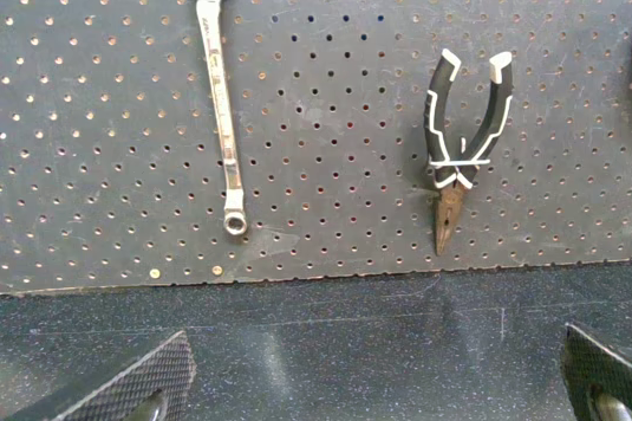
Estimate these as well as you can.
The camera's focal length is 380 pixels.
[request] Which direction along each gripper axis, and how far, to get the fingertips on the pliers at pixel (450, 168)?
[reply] right by 4.8 cm, down by 2.5 cm, forward by 19.9 cm
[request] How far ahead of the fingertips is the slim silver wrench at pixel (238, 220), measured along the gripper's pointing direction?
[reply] about 19.9 cm
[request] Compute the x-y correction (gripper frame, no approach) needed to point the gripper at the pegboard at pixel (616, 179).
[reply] right by 20.0 cm, down by 5.0 cm
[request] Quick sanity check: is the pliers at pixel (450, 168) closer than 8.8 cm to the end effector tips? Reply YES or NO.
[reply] NO
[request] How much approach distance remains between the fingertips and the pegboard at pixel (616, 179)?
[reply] about 25.0 cm
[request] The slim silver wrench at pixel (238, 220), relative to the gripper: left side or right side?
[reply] left
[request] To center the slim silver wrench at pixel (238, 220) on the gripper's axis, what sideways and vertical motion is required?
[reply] left by 12.0 cm, down by 7.5 cm
